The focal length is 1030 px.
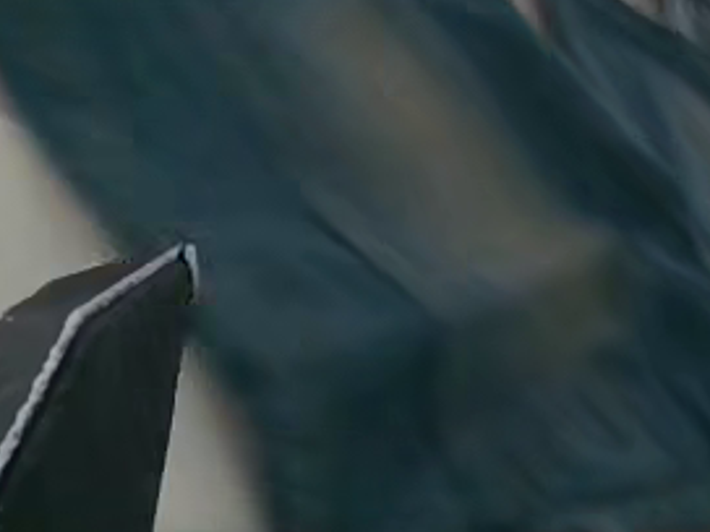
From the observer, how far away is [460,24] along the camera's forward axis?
1.378 ft

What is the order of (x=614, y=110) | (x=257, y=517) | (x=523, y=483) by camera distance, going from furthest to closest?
(x=614, y=110)
(x=523, y=483)
(x=257, y=517)

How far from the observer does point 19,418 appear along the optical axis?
0.069m

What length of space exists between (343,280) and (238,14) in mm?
101

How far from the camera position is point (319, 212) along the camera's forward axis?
12.19 inches

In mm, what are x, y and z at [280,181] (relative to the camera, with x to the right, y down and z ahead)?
(-22, -25, 306)

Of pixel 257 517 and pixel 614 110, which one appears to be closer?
pixel 257 517

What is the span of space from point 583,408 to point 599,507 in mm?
32

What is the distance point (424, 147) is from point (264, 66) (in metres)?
0.064

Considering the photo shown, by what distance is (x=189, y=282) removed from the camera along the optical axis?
0.337ft

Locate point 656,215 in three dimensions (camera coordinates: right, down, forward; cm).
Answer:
(13.1, -2.3, 44.1)

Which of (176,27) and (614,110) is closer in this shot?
(176,27)

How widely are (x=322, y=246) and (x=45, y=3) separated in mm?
99

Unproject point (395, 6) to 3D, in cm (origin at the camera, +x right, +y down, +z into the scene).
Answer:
(1.5, -10.2, 40.0)

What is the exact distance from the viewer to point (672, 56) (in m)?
0.568

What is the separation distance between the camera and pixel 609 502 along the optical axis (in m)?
0.322

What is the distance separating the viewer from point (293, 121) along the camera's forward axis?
0.327 metres

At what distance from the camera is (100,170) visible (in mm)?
262

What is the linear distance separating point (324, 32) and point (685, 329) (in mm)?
179

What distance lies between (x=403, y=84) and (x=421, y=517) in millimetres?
168

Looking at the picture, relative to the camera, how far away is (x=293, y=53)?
1.139 ft

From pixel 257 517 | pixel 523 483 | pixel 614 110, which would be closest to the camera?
pixel 257 517

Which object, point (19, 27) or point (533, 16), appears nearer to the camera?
point (19, 27)
